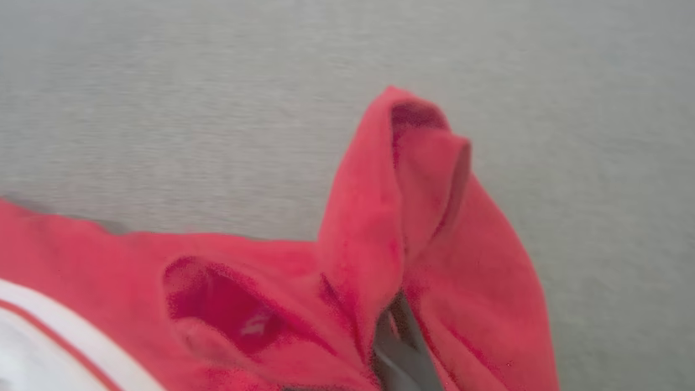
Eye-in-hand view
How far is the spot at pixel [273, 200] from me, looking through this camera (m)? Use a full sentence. From the viewpoint of this photo, the spot at pixel [273, 200] is 0.23 m away.
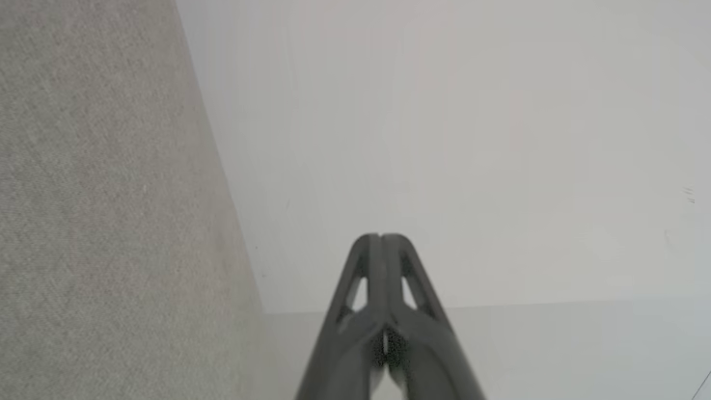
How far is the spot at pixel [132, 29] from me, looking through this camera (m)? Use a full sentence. From the viewpoint of this photo, the spot at pixel [132, 29] is 0.30 m away.
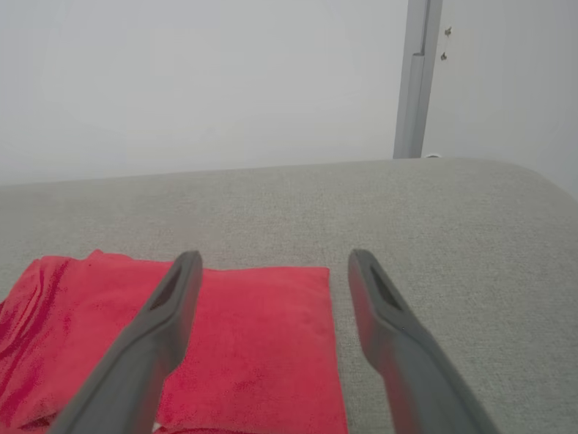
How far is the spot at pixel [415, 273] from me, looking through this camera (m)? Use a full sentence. From the viewpoint of this photo, the spot at pixel [415, 273] is 0.30 m away.
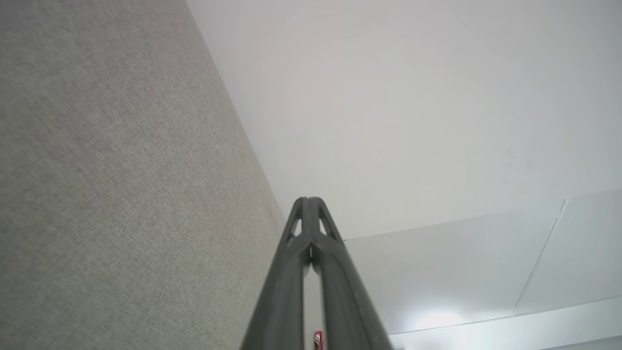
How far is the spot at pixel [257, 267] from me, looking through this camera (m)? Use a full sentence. From the viewpoint of this photo, the spot at pixel [257, 267] is 0.35 m away.
